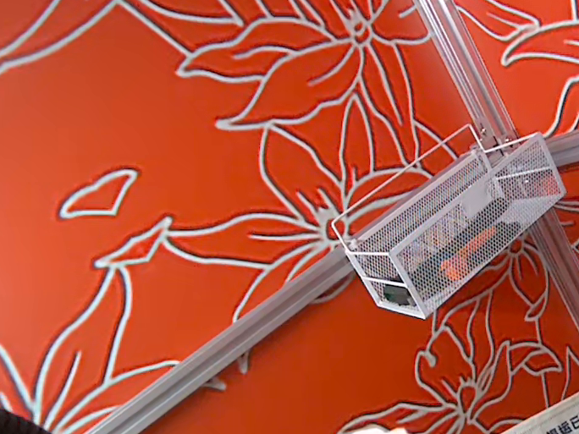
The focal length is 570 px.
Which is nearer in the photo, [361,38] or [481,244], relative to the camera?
[481,244]

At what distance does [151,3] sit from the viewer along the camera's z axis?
739mm

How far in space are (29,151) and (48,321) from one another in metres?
0.166

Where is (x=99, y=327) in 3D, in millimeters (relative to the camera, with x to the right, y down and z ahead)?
(-196, 119, 696)

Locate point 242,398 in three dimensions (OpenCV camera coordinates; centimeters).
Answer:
(-5.1, 20.8, 71.6)

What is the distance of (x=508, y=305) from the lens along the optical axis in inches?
31.86

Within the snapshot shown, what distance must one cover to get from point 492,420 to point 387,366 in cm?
19.2

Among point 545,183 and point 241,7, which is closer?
point 545,183

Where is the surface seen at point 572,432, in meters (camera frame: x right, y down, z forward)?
(0.229, 0.163, 0.408)

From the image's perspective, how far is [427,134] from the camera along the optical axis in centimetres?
80.6

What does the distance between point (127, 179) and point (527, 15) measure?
49.8 cm

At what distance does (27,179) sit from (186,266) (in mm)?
170

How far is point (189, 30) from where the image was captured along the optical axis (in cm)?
74.7

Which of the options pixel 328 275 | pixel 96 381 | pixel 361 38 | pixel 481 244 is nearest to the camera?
pixel 481 244

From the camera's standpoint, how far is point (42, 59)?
0.710 meters

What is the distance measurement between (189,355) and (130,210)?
0.543 feet

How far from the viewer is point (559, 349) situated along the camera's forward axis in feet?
2.695

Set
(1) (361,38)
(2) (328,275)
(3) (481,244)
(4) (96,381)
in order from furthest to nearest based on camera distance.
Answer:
(1) (361,38) > (2) (328,275) > (4) (96,381) > (3) (481,244)

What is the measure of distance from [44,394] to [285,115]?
1.306ft

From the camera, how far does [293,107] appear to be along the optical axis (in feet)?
2.519

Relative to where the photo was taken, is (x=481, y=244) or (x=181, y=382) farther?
(x=181, y=382)

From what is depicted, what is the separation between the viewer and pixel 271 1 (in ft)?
2.535

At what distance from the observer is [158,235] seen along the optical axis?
0.718m
